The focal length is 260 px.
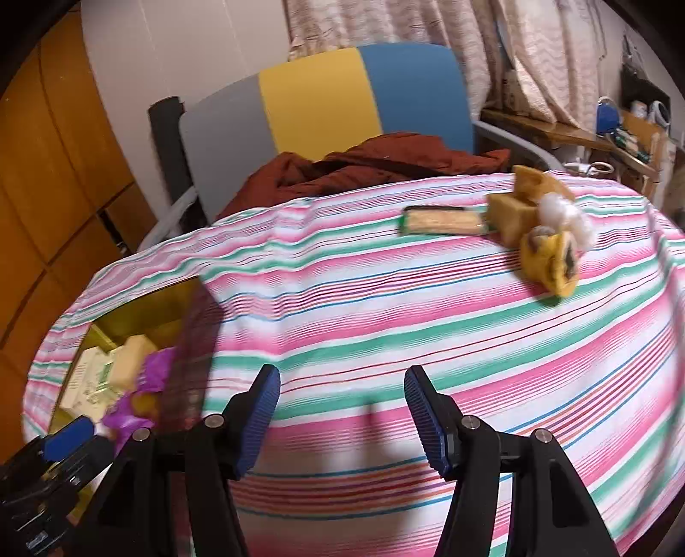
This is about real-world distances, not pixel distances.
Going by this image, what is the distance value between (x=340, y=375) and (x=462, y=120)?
1.005 meters

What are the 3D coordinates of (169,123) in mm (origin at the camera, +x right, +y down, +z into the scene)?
(-736, -757, 761)

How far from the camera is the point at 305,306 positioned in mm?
251

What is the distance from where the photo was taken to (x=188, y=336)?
0.197 meters

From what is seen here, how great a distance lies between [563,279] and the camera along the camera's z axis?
17.3cm

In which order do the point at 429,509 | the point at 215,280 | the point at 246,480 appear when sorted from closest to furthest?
the point at 429,509
the point at 246,480
the point at 215,280

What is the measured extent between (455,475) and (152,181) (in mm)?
1607

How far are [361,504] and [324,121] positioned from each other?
966mm

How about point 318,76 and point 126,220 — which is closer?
point 318,76

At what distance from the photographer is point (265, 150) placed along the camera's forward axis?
80.5 cm

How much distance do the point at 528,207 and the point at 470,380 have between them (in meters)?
0.193

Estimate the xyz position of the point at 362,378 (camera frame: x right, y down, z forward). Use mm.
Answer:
(16, 58, 188)

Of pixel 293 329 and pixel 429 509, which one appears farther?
pixel 293 329

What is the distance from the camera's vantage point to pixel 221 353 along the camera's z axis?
233 millimetres

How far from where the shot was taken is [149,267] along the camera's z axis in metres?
0.428

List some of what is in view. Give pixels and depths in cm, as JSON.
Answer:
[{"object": "yellow plush toy", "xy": [544, 244], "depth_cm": 18.3}, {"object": "tin", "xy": [141, 309], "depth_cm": 27.3}, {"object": "striped tablecloth", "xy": [385, 321], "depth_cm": 22.0}]

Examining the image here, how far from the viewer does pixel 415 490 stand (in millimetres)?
124

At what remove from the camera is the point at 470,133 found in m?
0.758
